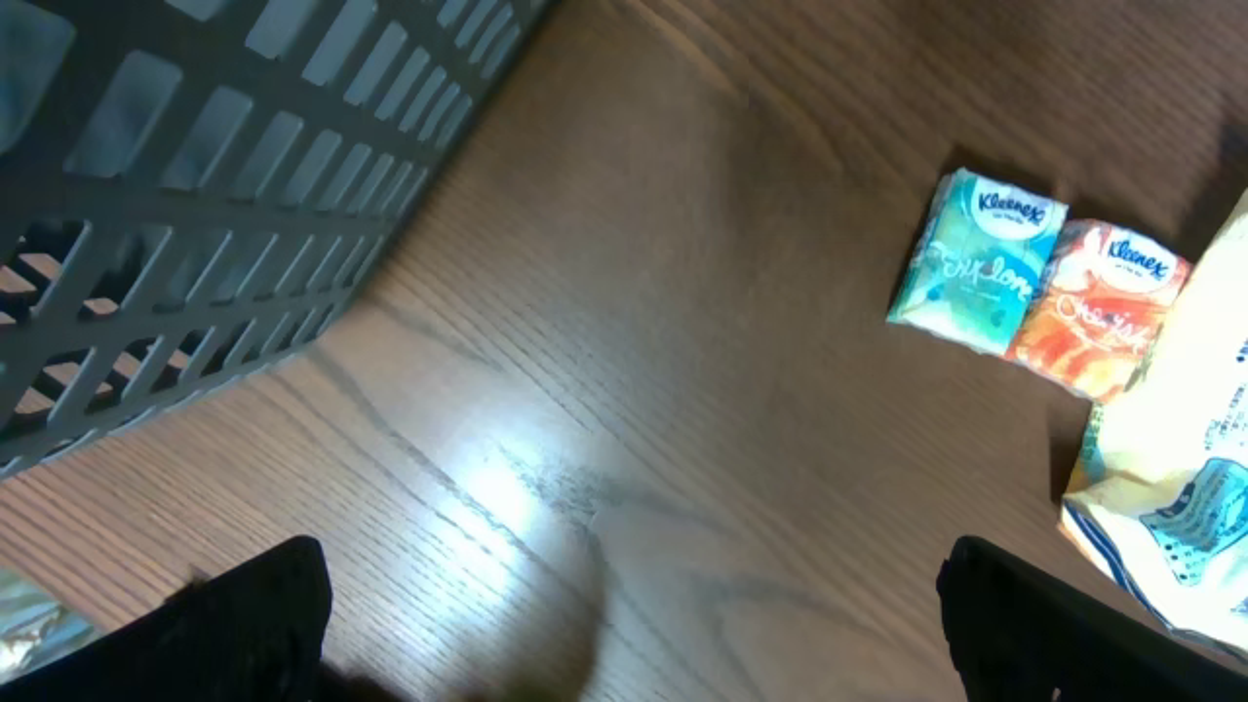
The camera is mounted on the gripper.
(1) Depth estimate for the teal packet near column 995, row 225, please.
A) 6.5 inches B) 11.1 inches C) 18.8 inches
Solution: B
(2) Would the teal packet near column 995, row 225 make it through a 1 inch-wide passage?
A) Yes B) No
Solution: B
